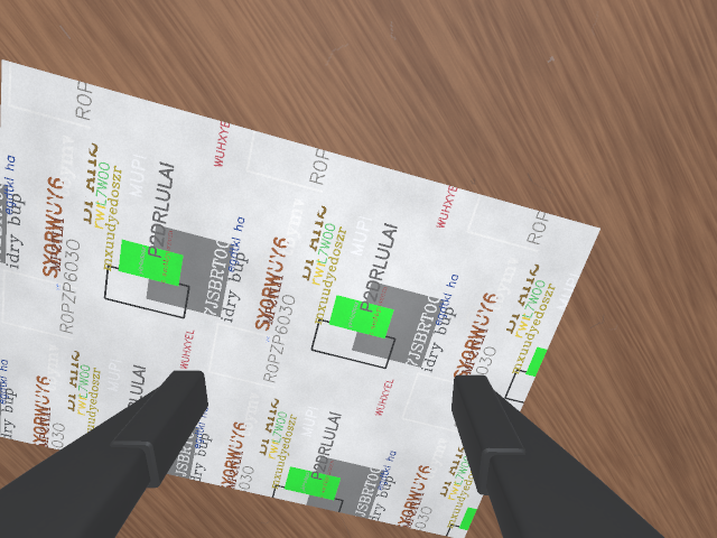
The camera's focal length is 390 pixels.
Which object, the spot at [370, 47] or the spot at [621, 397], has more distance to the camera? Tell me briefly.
It would be the spot at [621, 397].
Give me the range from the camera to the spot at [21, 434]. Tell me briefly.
Its depth is about 9.1in.
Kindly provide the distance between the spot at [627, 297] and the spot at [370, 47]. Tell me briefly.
Best guess: 7.2in.
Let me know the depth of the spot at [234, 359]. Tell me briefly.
Roughly 8.5in from the viewpoint.
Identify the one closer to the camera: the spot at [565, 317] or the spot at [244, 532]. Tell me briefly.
The spot at [565, 317] is in front.
